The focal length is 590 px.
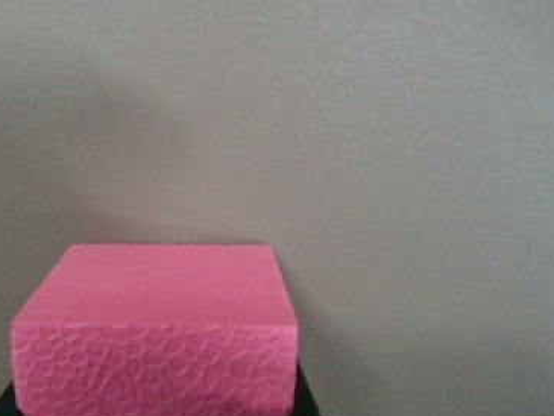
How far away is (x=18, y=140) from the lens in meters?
0.162

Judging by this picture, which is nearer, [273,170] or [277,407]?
[277,407]

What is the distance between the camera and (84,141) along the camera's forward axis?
16.4cm

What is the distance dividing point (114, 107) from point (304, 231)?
6.6 centimetres

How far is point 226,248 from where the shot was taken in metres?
0.170

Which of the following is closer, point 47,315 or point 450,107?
point 47,315

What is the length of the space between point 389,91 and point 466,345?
0.263ft

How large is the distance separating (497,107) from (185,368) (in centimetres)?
11.6

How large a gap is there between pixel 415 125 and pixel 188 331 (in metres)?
0.093

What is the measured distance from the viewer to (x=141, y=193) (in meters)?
0.168

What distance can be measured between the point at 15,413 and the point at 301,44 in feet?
0.388

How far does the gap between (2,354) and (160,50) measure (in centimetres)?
10.3

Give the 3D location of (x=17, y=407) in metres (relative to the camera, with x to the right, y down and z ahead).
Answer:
(-0.056, 0.043, 0.122)

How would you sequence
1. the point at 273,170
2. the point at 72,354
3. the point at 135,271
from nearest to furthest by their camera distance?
the point at 72,354
the point at 135,271
the point at 273,170

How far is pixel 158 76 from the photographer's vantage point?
0.163 metres

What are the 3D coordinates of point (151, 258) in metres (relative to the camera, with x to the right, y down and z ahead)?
(-0.034, 0.014, 0.158)

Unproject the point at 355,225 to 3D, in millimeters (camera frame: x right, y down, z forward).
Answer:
(23, 5, 177)

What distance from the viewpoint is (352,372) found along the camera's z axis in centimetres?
18.6

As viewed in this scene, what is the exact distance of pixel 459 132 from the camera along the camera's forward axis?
17.6 cm

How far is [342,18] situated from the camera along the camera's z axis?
0.545 ft

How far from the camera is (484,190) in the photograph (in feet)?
0.589

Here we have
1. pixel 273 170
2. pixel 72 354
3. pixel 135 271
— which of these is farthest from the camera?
pixel 273 170

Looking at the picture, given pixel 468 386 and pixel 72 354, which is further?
pixel 468 386
